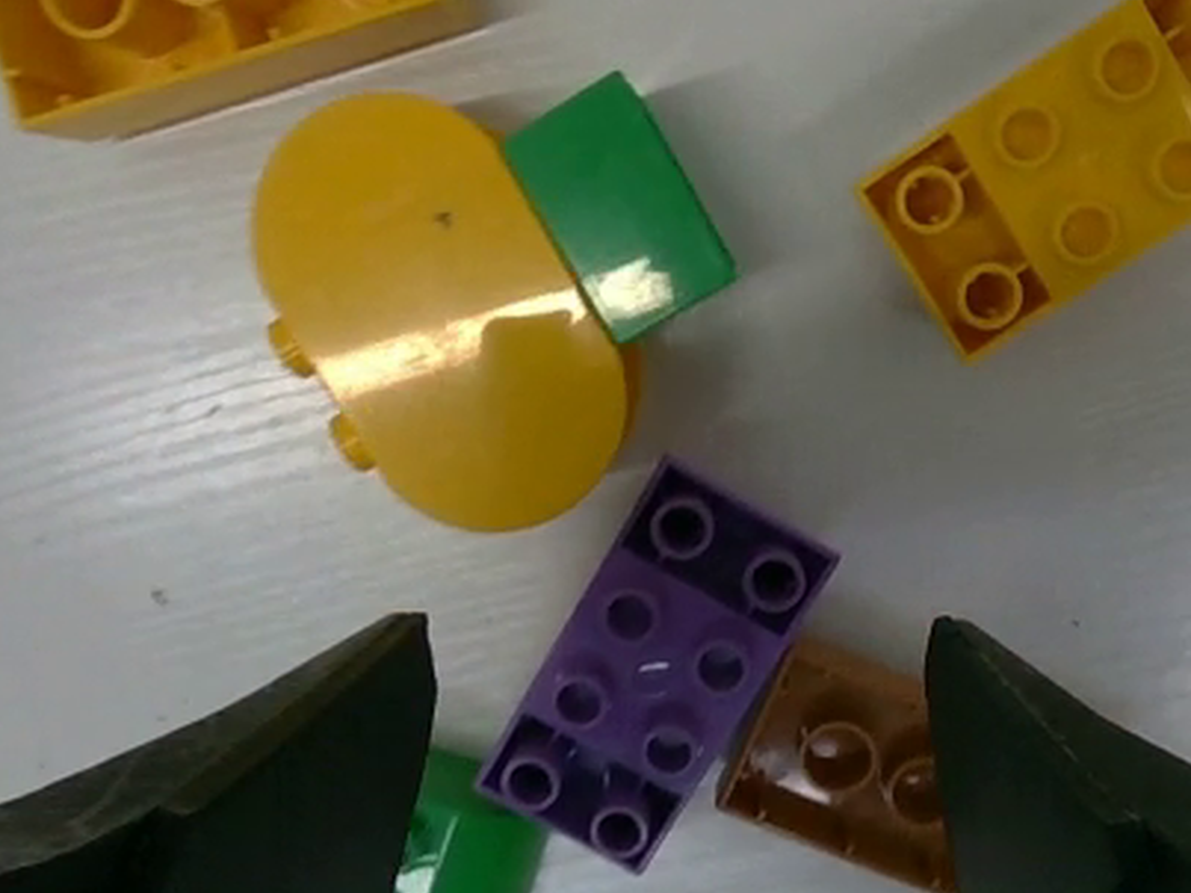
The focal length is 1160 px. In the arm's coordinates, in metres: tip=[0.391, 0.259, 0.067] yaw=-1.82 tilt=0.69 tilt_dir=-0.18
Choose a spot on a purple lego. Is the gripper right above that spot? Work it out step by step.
Purple lego: at (657, 669)
Where the gripper would land: (695, 591)
Offset right in the picture ≈ -0.006 m
Offset up in the picture ≈ -0.012 m
Picture right, in the arm's axes = (cos(yaw), sin(yaw)) = (cos(-1.82), sin(-1.82)) = (-0.247, -0.969)
Picture up, in the arm's axes = (-sin(yaw), cos(yaw)) = (0.969, -0.247)
Move = offset right × picture right + offset up × picture up = -0.006 × (-0.247, -0.969) + (-0.012) × (0.969, -0.247) = (-0.010, 0.009) m
New position = tip + move = (0.391, 0.259) + (-0.010, 0.009) = (0.381, 0.268) m
Length of the move = √((-0.010)² + 0.009²) = 0.013 m
Lined up (within 0.02 m)? 0.013 < 0.02, so yes
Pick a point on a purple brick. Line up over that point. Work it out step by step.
Purple brick: at (737, 554)
Where the gripper would land: (695, 591)
Offset right in the picture ≈ 0.006 m
Offset up in the picture ≈ 0.006 m
Picture right, in the arm's axes = (cos(yaw), sin(yaw)) = (cos(-1.82), sin(-1.82)) = (-0.247, -0.969)
Picture up, in the arm's axes = (-sin(yaw), cos(yaw)) = (0.969, -0.247)
Move = offset right × picture right + offset up × picture up = 0.006 × (-0.247, -0.969) + 0.006 × (0.969, -0.247) = (0.004, -0.007) m
New position = tip + move = (0.391, 0.259) + (0.004, -0.007) = (0.395, 0.252) m
Length of the move = √(0.004² + (-0.007)²) = 0.008 m
Already lined up (within 0.02 m)? 0.008 < 0.02, so yes
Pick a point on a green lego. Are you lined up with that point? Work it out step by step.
Green lego: at (613, 196)
Where the gripper would land: (695, 591)
Offset right in the picture ≈ -0.009 m
Offset up in the picture ≈ 0.057 m
Picture right, in the arm's axes = (cos(yaw), sin(yaw)) = (cos(-1.82), sin(-1.82)) = (-0.247, -0.969)
Picture up, in the arm's axes = (-sin(yaw), cos(yaw)) = (0.969, -0.247)
Move = offset right × picture right + offset up × picture up = -0.009 × (-0.247, -0.969) + 0.057 × (0.969, -0.247) = (0.057, -0.005) m
New position = tip + move = (0.391, 0.259) + (0.057, -0.005) = (0.448, 0.254) m
Length of the move = √(0.057² + (-0.005)²) = 0.057 m
Lined up (within 0.02 m)? 0.057 ≥ 0.02, so no
